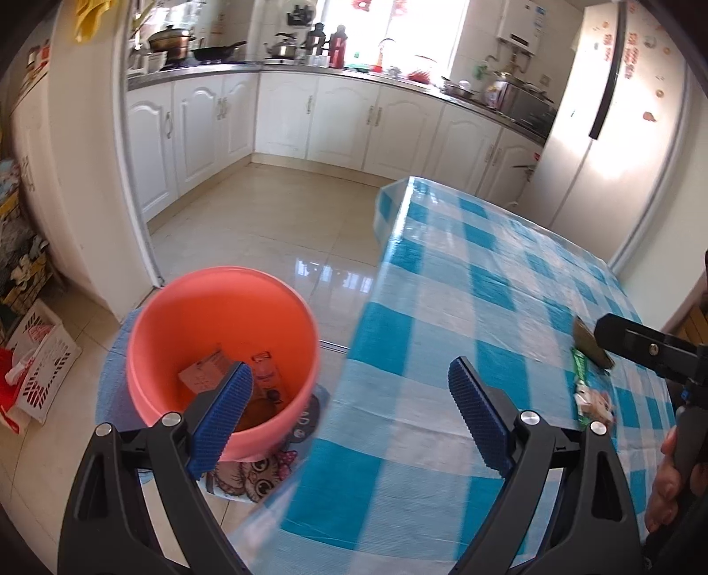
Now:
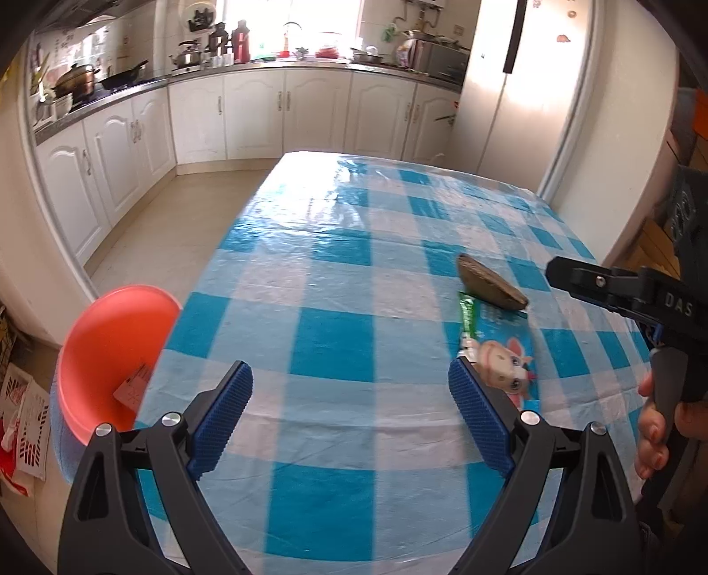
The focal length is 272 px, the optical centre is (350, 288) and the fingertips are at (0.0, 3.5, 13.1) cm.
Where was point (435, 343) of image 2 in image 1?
[561, 385]
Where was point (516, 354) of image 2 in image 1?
[607, 402]
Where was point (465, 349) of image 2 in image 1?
[582, 393]
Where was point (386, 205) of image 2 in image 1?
[512, 256]
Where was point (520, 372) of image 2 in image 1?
[609, 416]
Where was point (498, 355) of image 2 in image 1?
[599, 401]
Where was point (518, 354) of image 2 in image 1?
[608, 403]
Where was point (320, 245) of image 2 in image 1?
[476, 283]
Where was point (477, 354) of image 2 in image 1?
[590, 398]
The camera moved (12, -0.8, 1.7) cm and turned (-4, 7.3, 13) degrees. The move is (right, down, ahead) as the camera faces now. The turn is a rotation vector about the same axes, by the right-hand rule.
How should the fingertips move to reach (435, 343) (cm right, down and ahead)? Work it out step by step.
In image 1: (561, 385)
Lens distortion: too large to triangulate
Depth ≈ 19.5 cm
Right of the camera ≈ 6.4 cm
Down from the camera ≈ 4.1 cm
From the fingertips = (right, down, depth) − fingertips = (6.4, 4.1, 19.5) − (0.0, 3.5, 13.1) = (6.4, 0.6, 6.4) cm
Is that point where the fingertips would close? no
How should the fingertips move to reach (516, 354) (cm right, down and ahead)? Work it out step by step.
In image 1: (607, 402)
Lens distortion: too large to triangulate
Depth ≈ 17.8 cm
Right of the camera ≈ 12.8 cm
Down from the camera ≈ 5.1 cm
From the fingertips = (right, down, depth) − fingertips = (12.8, 5.1, 17.8) − (0.0, 3.5, 13.1) = (12.8, 1.6, 4.7) cm
Is that point where the fingertips would close? no
